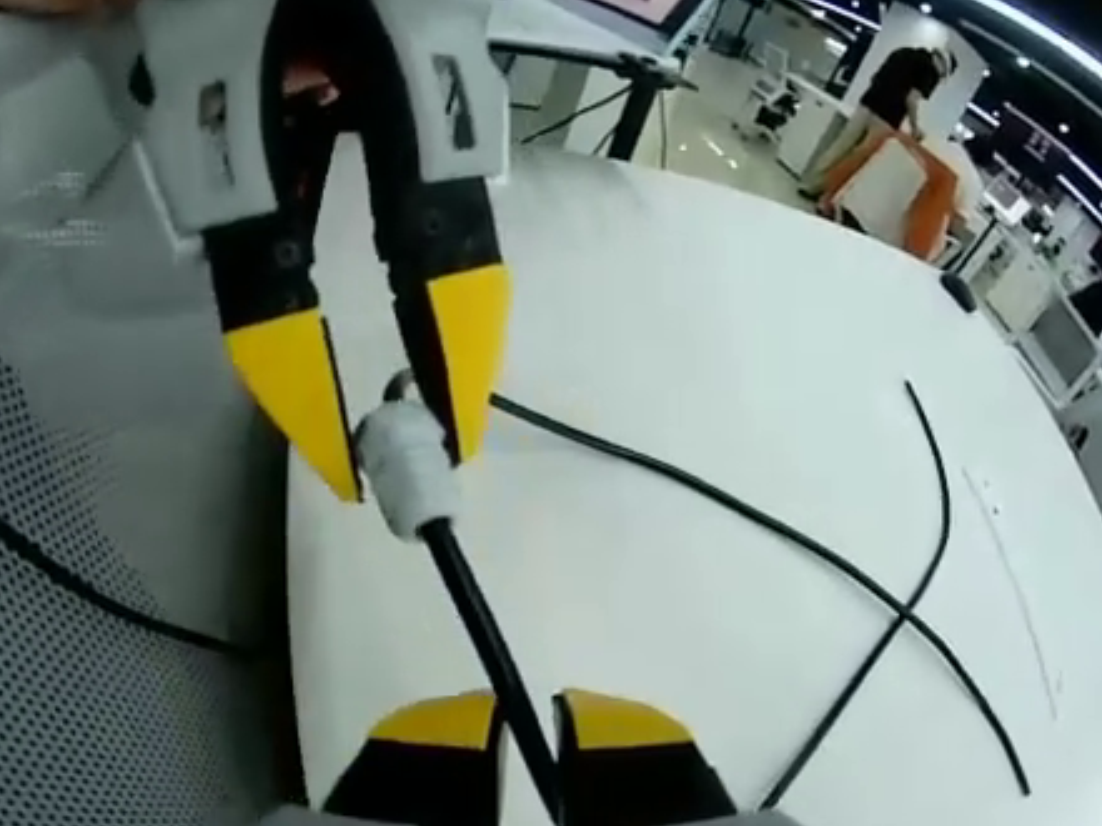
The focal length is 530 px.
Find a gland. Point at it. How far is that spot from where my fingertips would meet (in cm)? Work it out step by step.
Where the fingertips would meet: pixel (556, 703), depth ≈ 12.5 cm
Gland: pixel (401, 459), depth ≈ 11.9 cm
Ahead = object depth - fingertip depth = 11.9 - 12.5 = -0.6 cm
Right of the fingertips ≈ -3.6 cm
Down from the fingertips ≈ -6.2 cm
Distance = √(ahead² + right² + down²) = √((-0.6)² + (-3.6)² + (-6.2)²) = 7.2 cm
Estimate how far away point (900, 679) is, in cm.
25.2
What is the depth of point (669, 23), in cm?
37.1
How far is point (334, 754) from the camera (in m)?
0.168
